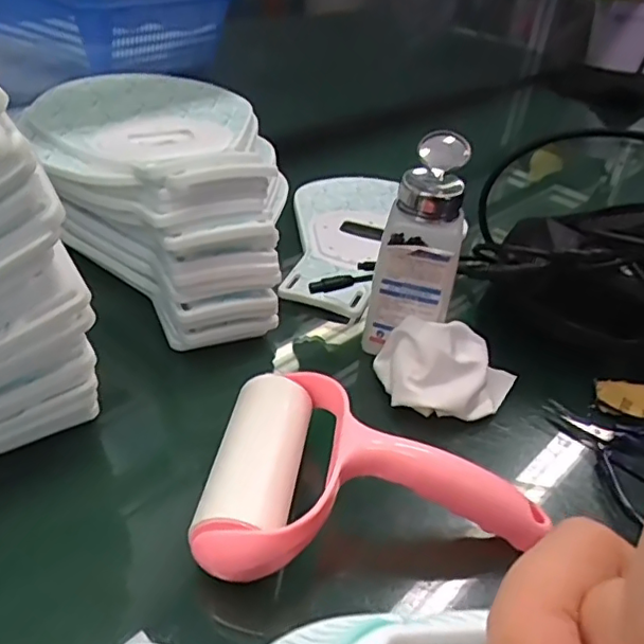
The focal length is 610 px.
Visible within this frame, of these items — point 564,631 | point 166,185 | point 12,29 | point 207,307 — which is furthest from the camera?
point 12,29

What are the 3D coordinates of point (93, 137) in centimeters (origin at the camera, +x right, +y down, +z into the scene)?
(-16.8, -13.6, 44.9)

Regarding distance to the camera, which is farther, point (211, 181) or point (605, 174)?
point (605, 174)

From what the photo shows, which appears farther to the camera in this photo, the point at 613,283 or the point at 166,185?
the point at 613,283

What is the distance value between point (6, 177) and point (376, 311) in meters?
0.243

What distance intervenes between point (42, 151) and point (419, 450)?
13.64 inches

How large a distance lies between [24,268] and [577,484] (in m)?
0.322

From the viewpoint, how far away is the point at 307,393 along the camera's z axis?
35.0 centimetres

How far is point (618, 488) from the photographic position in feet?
1.188

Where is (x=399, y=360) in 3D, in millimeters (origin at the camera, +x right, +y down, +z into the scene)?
(50, 25, 394)

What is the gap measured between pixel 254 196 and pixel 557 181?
1.135 m

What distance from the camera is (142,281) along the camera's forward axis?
458 mm

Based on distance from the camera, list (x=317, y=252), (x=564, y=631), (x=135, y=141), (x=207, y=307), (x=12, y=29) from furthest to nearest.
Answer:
(x=12, y=29) → (x=317, y=252) → (x=135, y=141) → (x=207, y=307) → (x=564, y=631)

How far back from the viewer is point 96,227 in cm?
46.0

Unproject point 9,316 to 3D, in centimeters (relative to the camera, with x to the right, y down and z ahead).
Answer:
(-14.2, -0.3, 27.7)

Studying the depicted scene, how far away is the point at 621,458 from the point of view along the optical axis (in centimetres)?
37.8

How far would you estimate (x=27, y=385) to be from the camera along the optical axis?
30.7 centimetres

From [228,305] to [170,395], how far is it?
0.320 feet

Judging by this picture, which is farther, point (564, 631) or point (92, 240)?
point (92, 240)

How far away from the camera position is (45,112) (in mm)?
473

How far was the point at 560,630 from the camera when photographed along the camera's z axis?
93mm

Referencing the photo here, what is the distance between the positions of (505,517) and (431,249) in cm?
16.0

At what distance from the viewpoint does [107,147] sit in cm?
43.7
